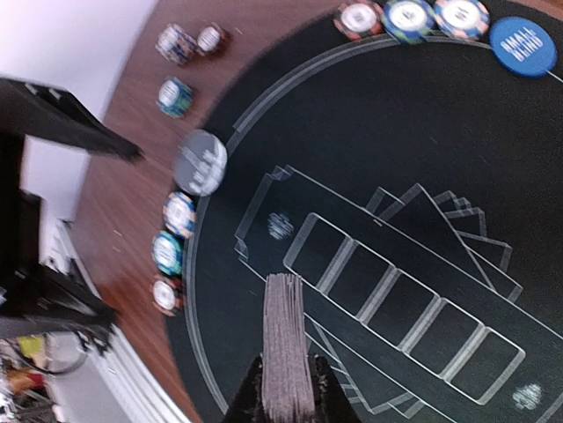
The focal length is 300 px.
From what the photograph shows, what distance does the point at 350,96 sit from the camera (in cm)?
20.7

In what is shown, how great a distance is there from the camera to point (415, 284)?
6.80 inches

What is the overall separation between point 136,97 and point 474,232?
437 millimetres

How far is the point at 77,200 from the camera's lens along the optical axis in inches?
18.29

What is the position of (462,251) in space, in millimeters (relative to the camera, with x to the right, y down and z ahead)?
(108, 26, 159)

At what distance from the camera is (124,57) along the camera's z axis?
1.416 feet

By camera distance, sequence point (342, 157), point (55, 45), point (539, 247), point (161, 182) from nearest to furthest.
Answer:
1. point (539, 247)
2. point (342, 157)
3. point (161, 182)
4. point (55, 45)

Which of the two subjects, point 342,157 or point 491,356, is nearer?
point 491,356

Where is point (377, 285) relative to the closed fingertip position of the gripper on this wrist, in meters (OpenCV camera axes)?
(0.059, -0.004, 0.093)

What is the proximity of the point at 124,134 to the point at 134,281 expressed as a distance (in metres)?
0.21

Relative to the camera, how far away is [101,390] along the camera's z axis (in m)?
0.38

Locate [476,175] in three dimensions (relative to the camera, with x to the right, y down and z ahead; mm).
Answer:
(118, -20, 158)

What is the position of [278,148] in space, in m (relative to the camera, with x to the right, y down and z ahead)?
(-0.006, -0.048, 0.235)

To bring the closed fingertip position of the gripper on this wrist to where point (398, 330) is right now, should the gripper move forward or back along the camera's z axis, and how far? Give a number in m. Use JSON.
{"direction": "forward", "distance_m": 0.082}

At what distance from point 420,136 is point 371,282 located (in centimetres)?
10.2

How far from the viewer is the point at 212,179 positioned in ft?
0.87

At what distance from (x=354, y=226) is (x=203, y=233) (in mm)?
142

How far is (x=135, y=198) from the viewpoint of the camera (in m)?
0.35

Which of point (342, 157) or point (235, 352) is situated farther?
point (235, 352)

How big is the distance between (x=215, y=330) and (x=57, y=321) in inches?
6.10

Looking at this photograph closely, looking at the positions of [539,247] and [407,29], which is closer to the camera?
[539,247]

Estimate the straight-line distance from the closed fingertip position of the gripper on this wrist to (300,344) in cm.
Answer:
1.7

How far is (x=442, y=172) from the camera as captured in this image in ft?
0.56

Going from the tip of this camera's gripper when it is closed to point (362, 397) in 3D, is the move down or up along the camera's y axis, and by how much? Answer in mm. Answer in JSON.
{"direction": "down", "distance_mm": 80}

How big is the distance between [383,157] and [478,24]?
4.81 inches

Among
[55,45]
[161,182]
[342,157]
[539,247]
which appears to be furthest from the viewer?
[55,45]

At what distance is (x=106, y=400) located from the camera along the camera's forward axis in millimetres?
373
